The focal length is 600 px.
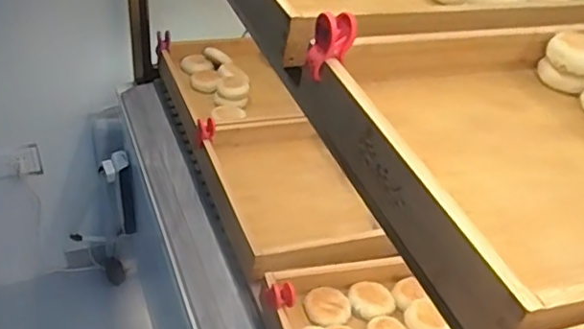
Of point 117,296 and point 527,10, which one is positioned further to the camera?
point 117,296

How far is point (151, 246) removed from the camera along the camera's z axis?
1585 millimetres

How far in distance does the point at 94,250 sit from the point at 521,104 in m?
1.299

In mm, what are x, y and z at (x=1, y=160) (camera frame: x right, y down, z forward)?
(-674, -10, 1319)

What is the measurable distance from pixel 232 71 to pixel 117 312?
771 millimetres

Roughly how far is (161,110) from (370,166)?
2.508 ft

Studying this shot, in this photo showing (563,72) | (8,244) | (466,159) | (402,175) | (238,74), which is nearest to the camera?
(402,175)

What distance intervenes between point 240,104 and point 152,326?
69.3cm

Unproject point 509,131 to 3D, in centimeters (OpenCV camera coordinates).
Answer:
(19.1, -2.8, 56.3)

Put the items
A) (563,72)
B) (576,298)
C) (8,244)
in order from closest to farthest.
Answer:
(576,298) → (563,72) → (8,244)

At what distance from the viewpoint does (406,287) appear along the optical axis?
0.855m

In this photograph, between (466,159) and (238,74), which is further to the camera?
(238,74)

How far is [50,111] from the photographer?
1.323 meters

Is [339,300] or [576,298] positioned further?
[339,300]

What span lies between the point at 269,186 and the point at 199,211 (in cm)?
12.4

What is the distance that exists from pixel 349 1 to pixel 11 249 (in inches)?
48.02

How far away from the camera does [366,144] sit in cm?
46.7

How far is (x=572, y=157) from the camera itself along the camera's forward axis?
0.549m

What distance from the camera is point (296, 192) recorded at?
0.979 meters

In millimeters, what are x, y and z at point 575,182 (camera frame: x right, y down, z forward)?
(230, 16, 523)

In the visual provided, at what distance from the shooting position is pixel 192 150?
41.50 inches

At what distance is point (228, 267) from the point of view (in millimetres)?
880

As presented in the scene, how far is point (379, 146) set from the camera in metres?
0.456
